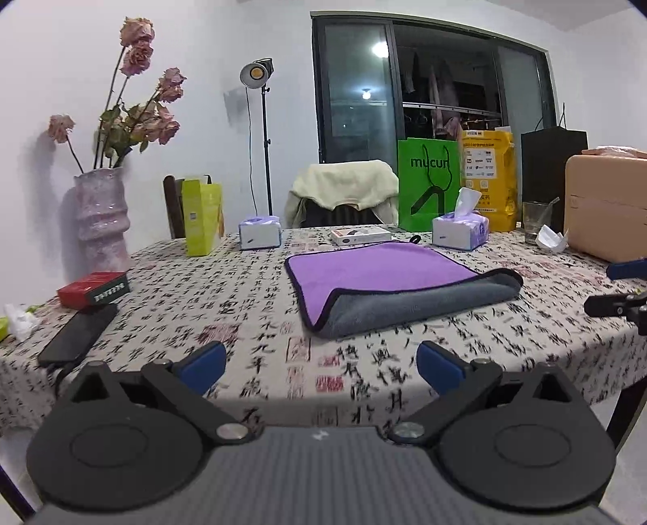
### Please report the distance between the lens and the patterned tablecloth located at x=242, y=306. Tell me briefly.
Approximately 15.4 inches.

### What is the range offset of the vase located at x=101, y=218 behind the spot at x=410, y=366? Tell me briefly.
Just about 10.5 inches.

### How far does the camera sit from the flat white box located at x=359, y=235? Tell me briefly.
Around 28.3 inches.

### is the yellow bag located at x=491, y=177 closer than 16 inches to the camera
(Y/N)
N

